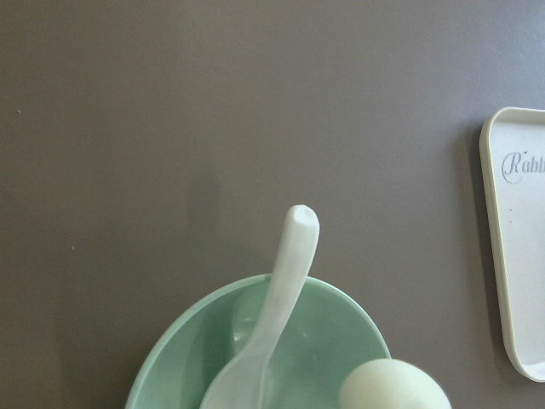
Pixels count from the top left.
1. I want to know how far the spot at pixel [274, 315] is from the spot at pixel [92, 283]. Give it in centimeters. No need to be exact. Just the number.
10
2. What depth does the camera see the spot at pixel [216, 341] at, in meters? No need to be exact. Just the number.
0.21
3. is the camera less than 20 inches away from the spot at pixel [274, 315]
Yes.
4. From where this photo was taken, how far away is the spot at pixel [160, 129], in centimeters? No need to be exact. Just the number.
23
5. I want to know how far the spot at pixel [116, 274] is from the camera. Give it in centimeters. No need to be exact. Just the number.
21
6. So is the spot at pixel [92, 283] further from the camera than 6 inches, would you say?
Yes.
